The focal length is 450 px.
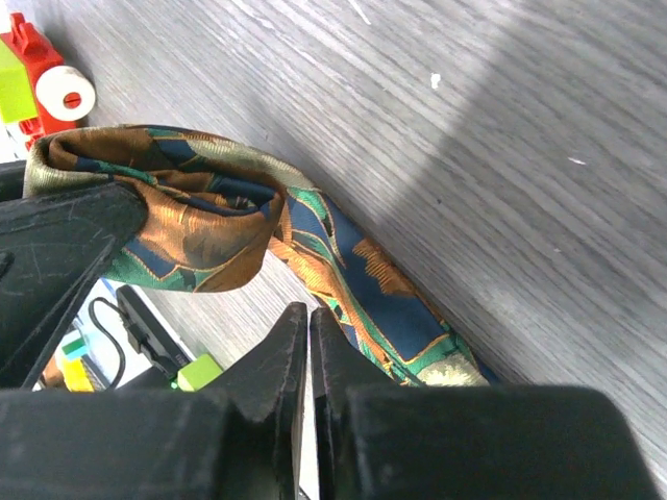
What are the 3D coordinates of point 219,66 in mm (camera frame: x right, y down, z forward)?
(-41, -67, 162)

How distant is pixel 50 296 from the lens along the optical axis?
125 mm

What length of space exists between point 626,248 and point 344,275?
7.5 centimetres

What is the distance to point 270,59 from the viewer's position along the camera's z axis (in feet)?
0.468

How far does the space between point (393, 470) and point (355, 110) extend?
11.2cm

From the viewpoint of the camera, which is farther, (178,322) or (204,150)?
(178,322)

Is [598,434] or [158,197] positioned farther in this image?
[158,197]

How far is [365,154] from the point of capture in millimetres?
134

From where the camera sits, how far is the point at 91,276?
12.8 cm

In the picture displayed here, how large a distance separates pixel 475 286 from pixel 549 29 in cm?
6.6

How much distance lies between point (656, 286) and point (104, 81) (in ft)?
0.830

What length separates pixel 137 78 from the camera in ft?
0.684

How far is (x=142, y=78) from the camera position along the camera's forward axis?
0.204 m

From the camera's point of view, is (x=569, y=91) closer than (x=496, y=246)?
Yes

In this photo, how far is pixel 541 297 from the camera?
0.378 ft

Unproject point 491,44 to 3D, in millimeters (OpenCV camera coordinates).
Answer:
(33, -43, 96)

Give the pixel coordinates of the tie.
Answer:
[193,219]

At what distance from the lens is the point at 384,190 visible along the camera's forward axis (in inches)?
5.33
